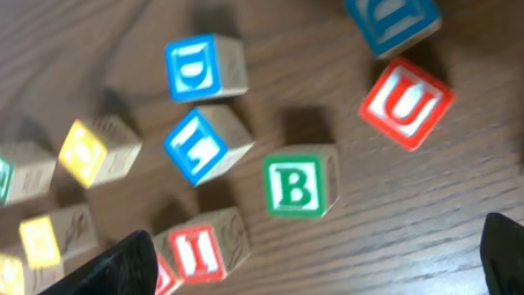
Q: How wide is the yellow-faced cube seen at x=101, y=146, for grasping purposes, in centimetres?
A: roughly 4.5 centimetres
Q: I'm wondering whether the red-framed cube seen at x=410, y=98 is less wide than 7 centimetres. True or false?
A: true
Q: From this vantage point, how far off is the green-framed cube seen at x=302, y=167, in centimetres?
A: roughly 17.7 centimetres
